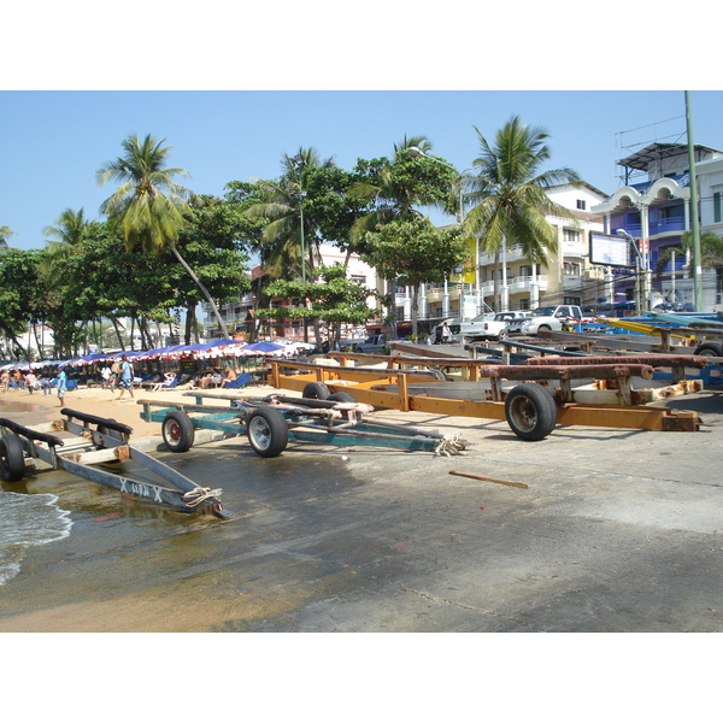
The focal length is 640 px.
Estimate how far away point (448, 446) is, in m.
7.887
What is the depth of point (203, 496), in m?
6.152
